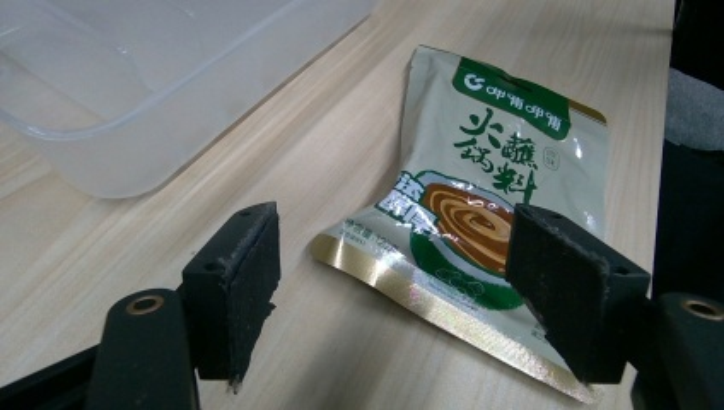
Q1. How far is the spot at pixel [374, 99] beyond the spot at pixel [209, 190] as seen from the camera?
A1. around 1.9 in

Q2. Depth of the spot at pixel [683, 200] from the viewer?
A2. around 12.0 in

Q3. Estimate depth: the spot at pixel [704, 135].
A3. around 48.5 in

Q4. In this picture, how far from the camera is the spot at pixel [308, 217]?
A4. around 6.5 in

Q5. Find the distance between the spot at pixel [379, 228] and the camera.
A5. around 5.8 in

Q6. What's the z-distance of the spot at pixel [537, 192] from the camera?
A6. around 7.2 in

